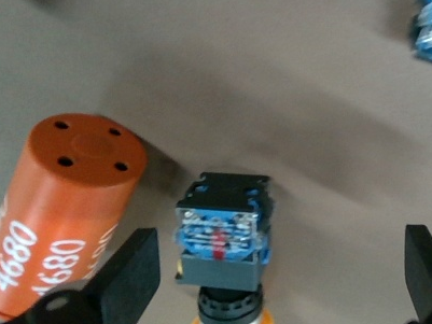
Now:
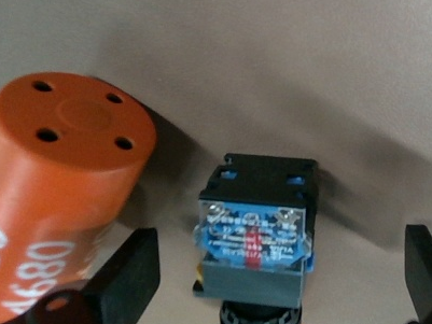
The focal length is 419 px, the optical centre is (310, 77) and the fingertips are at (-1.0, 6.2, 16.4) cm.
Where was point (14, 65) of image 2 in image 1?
[41, 109]
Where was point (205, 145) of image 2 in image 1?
[185, 165]
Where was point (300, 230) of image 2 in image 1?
[253, 229]
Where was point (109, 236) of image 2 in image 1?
[111, 237]
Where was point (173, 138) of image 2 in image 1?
[161, 159]
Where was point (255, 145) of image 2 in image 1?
[224, 165]
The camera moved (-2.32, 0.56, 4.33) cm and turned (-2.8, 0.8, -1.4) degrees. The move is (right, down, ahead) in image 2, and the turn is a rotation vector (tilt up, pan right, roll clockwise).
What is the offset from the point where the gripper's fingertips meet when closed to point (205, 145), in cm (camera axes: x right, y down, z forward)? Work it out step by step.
Same point in image 1: (185, 165)
Lens distortion: small
Without the rotation = (185, 165) rotated by (2.8, -0.8, 1.4) degrees = (178, 141)
Disparity in x = 178 - 205 = -27 px
Pixels from centre = 178 - 310 = -132 px
Depth = (focal length · move right - pixels from centre · move ahead) / disparity = (419 · (-2.32) - (-132) · 4.33) / (-27) = (-972.08 - (-571.56)) / (-27) = -400.52 / (-27) = 14.8 cm
Right of the camera = (x - centre x) · depth / focal length = (205 - 310) · 14.8 / 419 = -3.7 cm
Down from the camera = (y - centre y) · depth / focal length = (145 - 77) · 14.8 / 419 = 2.4 cm
From the fingertips = (right, down, depth) - fingertips = (-3.7, 2.4, 14.8) - (-1.0, 6.2, 16.4) = (-2.7, -3.8, -1.6) cm
Between the fingers? no
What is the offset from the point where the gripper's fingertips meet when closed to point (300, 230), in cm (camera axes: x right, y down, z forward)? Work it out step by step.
Same point in image 1: (253, 229)
Lens distortion: small
Without the rotation = (253, 229) rotated by (2.8, -0.8, 1.4) degrees = (245, 205)
Disparity in x = 245 - 300 = -55 px
Pixels from centre = 245 - 310 = -65 px
Depth = (focal length · move right - pixels from centre · move ahead) / disparity = (419 · (-2.32) - (-65) · 4.33) / (-55) = (-972.08 - (-281.45)) / (-55) = -690.63 / (-55) = 12.6 cm
Right of the camera = (x - centre x) · depth / focal length = (300 - 310) · 12.6 / 419 = -0.3 cm
Down from the camera = (y - centre y) · depth / focal length = (230 - 77) · 12.6 / 419 = 4.6 cm
From the fingertips = (right, down, depth) - fingertips = (-0.3, 4.6, 12.6) - (-1.0, 6.2, 16.4) = (0.7, -1.6, -3.8) cm
Between the fingers? no
